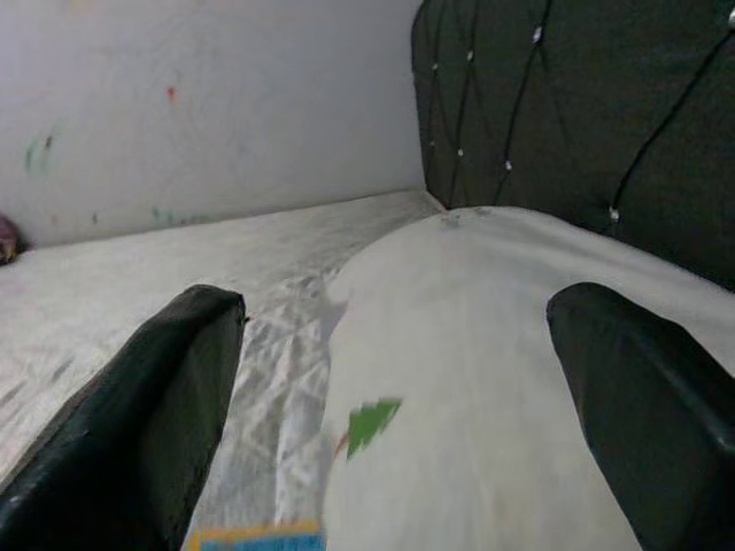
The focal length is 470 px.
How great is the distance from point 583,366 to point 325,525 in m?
0.225

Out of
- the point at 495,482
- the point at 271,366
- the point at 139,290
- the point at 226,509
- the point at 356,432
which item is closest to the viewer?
the point at 495,482

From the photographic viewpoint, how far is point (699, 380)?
65mm

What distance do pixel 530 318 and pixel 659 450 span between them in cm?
24.1

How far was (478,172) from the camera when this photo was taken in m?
0.857

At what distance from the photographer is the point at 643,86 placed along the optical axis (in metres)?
0.392

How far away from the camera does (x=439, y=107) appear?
1.060m

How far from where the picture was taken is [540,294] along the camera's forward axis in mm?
323

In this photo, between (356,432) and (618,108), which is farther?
(618,108)

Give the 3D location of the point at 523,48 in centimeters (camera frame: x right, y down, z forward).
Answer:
(19.9, -28.7, 60.0)

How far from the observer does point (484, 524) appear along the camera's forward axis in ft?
0.705

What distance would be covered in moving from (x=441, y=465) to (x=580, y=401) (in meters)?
0.168

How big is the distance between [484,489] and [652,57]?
1.184ft

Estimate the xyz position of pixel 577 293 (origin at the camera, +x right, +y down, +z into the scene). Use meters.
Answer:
(0.043, 0.004, 0.095)

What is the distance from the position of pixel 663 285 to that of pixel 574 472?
0.538 ft

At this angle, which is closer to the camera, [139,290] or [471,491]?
[471,491]

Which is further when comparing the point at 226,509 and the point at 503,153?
the point at 503,153

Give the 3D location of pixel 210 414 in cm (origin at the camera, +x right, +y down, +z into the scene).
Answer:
(-2.8, 2.5, 8.3)

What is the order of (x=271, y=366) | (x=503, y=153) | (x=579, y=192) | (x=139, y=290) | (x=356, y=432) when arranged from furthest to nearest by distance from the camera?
(x=139, y=290), (x=503, y=153), (x=271, y=366), (x=579, y=192), (x=356, y=432)

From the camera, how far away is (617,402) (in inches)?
3.13

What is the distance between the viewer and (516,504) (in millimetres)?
214

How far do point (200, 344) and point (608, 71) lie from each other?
0.484 meters

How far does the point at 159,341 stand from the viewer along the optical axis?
0.228ft
